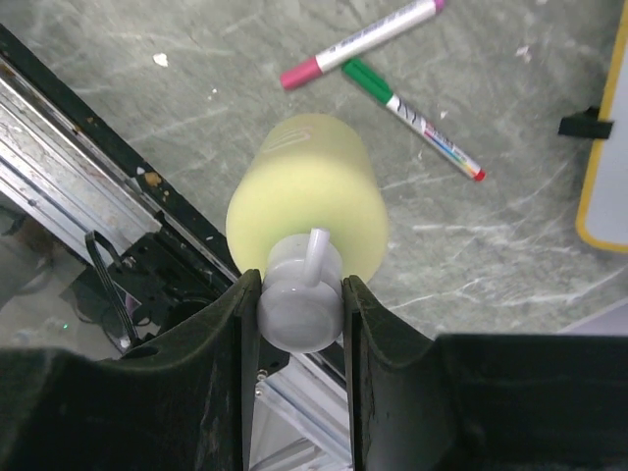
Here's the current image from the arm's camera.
(1) Which of these is closer to the viewer: the surface at [588, 125] or the surface at [128, 234]?
Solution: surface at [588, 125]
(2) Is it more than 0.47 metres from the camera to the surface at [545, 137]?
Solution: No
(3) What depth does the camera see the surface at [213, 135] at (m)? No need to be exact. Digits only.
Solution: 0.31
(4) the depth at the surface at [130, 183] (m)? No need to be exact. Digits only.
Solution: 0.35
(5) What's the distance from my viewpoint to the surface at [480, 193] (m)? No need to be exact. Digits only.
Solution: 0.32
(6) Guess how far the surface at [42, 368] is from the lens. Use m. No need to be exact. Digits only.
Solution: 0.03
